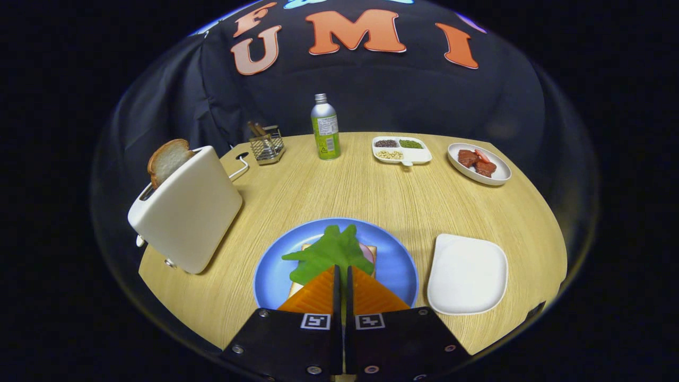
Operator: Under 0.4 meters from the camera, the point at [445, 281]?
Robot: yes
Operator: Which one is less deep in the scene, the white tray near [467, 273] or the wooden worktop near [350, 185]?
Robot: white tray
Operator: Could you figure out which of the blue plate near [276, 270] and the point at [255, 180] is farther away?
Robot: point at [255, 180]
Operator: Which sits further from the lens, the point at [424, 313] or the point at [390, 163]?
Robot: point at [390, 163]
